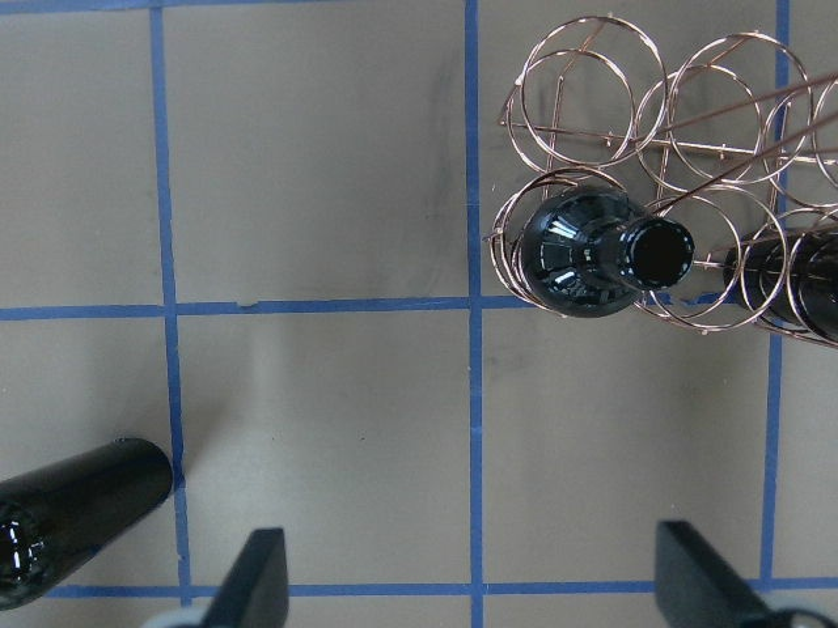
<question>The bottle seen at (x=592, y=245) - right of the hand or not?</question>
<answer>yes</answer>
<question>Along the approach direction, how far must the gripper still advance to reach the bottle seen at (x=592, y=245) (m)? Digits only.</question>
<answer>0.131</answer>
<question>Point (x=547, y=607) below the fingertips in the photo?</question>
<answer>yes</answer>
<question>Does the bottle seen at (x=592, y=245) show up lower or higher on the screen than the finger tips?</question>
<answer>higher</answer>
